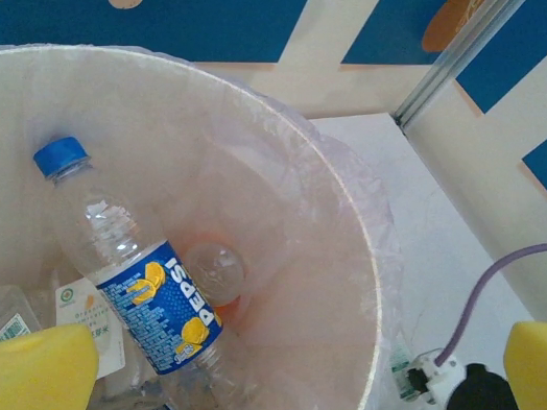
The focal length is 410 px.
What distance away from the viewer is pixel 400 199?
733 millimetres

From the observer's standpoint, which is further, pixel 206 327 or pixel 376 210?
pixel 206 327

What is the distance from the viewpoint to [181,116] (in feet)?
0.971

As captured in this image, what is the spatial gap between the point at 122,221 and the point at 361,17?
0.483m

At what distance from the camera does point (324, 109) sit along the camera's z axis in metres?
0.765

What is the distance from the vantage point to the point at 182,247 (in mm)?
378

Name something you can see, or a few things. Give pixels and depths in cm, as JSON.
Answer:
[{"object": "blue-capped Pepsi bottle", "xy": [142, 287], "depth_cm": 27.7}, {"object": "bin", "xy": [361, 275], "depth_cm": 23.5}]

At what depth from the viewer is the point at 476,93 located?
769mm

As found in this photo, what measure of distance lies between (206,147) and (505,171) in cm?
65.9

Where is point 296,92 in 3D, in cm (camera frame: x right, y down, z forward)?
(4.0, -19.0, 68.6)

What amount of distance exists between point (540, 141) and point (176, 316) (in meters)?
0.697

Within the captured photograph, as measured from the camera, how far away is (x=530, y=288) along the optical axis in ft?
2.470

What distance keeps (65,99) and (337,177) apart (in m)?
0.180

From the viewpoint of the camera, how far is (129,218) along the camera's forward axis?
29.0 cm

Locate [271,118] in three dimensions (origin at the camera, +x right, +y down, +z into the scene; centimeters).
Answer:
(-0.1, -5.8, 27.4)

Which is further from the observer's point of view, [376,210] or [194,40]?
[194,40]

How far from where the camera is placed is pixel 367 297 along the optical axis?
8.91 inches

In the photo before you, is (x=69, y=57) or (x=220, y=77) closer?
(x=69, y=57)
